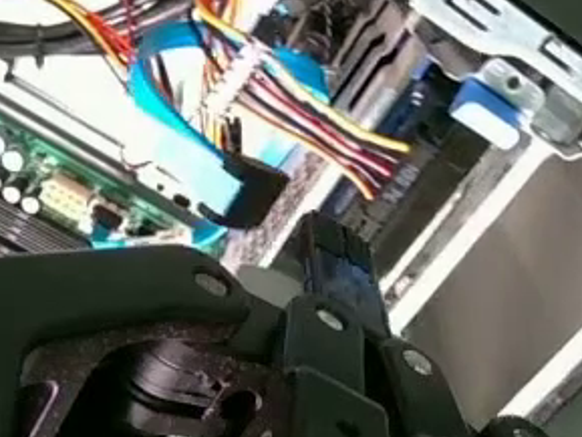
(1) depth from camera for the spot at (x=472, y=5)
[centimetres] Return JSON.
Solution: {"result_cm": 17.8}
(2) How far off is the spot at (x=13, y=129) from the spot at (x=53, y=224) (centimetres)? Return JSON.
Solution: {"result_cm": 4.5}
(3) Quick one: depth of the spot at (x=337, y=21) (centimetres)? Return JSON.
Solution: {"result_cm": 31.5}
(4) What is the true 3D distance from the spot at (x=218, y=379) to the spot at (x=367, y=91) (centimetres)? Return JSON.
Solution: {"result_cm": 13.7}
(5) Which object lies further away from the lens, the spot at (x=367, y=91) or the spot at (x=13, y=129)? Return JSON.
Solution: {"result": "spot at (x=13, y=129)"}
